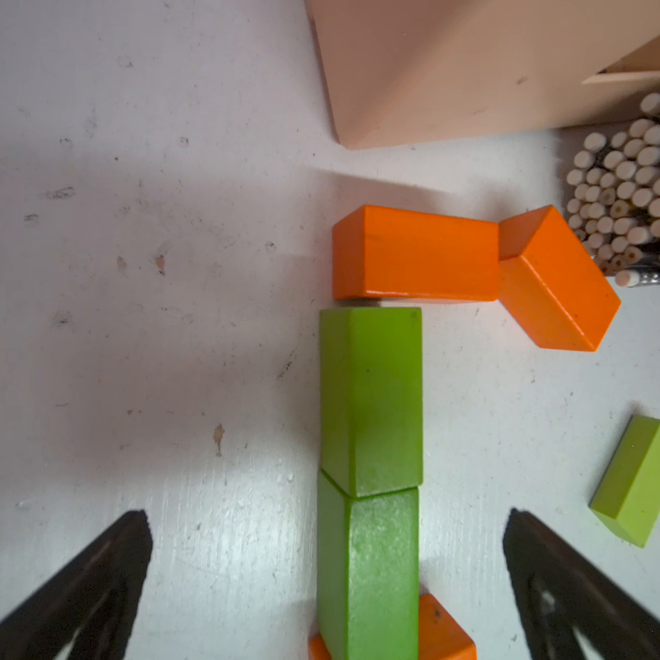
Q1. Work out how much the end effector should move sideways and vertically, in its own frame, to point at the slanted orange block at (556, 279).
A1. Move 10 cm right and 3 cm up.

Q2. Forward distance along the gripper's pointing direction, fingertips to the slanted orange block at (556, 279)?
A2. About 9 cm.

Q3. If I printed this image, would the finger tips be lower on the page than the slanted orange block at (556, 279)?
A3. Yes.

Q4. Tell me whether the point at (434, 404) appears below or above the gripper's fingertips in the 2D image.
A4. In the 2D image, the point at (434, 404) is above the gripper's fingertips.

